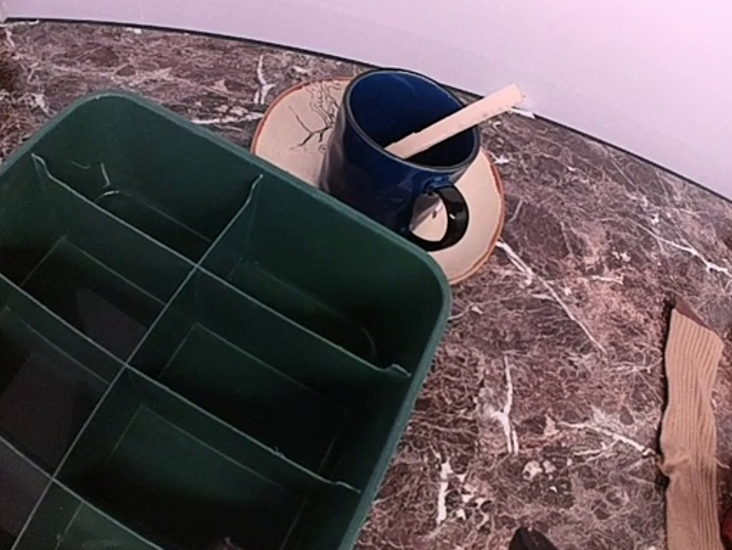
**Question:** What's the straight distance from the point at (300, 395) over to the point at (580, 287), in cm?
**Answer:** Just about 26.4 centimeters.

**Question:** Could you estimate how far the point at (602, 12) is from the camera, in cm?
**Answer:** 42.1 centimeters from the camera.

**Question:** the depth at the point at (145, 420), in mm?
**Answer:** It's 243 millimeters away.

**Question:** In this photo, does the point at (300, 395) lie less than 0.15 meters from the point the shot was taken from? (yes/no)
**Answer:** no

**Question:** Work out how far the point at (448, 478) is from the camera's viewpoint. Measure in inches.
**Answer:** 11.2 inches or so.

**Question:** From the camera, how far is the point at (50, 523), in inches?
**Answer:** The depth is 6.9 inches.

